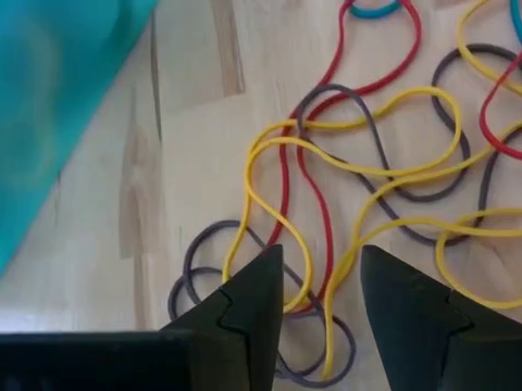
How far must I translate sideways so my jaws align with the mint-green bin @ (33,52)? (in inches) left by 4.5 inches
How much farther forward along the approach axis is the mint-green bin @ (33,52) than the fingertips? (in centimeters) 5.4 centimeters
